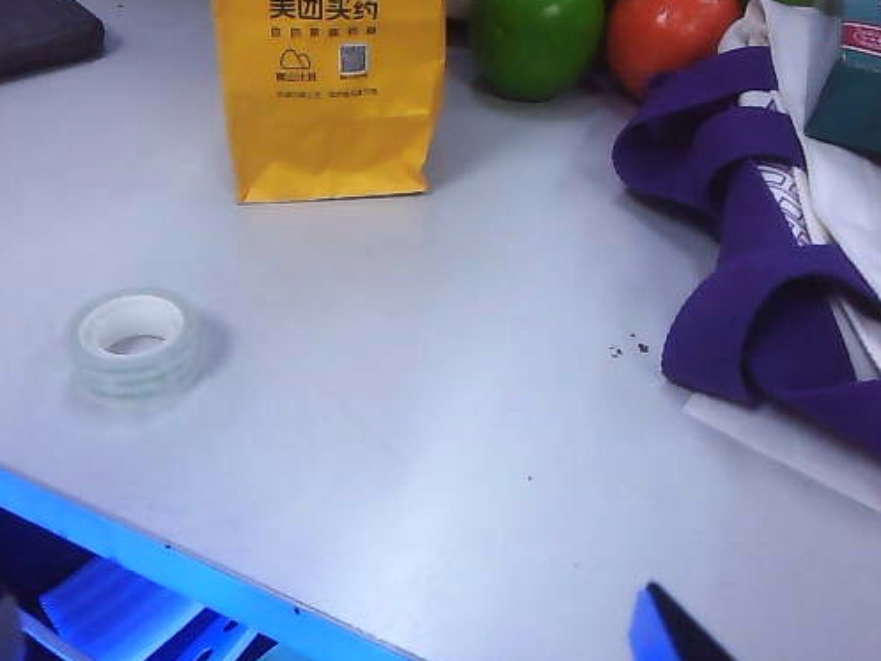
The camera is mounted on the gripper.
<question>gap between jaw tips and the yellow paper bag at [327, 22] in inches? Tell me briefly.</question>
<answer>I'd put it at 11.4 inches.</answer>
